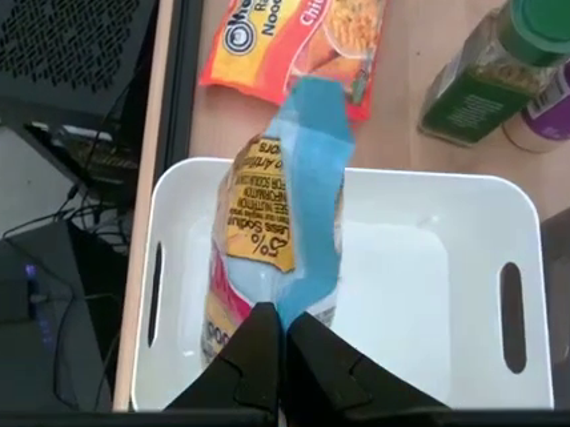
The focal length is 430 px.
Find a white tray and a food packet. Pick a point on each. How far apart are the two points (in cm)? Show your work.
White tray: at (438, 228), depth ≈ 26.2 cm
Food packet: at (288, 37), depth ≈ 28.6 cm
Offset in the image plane ≈ 15.5 cm
Depth offset = 28.6 - 26.2 = 2.4 cm
Total distance = √(offset in the image plane² + depth offset²) = √(15.5² + 2.4²) = 15.7 cm
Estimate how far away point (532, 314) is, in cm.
20.6
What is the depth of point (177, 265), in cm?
24.8
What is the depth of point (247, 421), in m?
0.035
